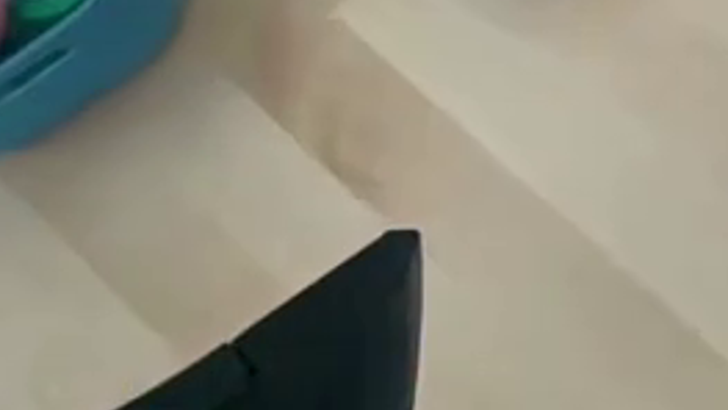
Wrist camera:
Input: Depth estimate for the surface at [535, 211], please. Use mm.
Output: Estimated at 346 mm.
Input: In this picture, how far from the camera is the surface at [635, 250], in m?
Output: Roughly 0.335 m from the viewpoint.
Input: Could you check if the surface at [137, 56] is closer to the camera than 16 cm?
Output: no
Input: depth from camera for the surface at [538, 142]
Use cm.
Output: Around 34.8 cm.
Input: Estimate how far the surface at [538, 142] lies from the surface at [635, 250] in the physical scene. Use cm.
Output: 5.6 cm
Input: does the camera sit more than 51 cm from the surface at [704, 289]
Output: no
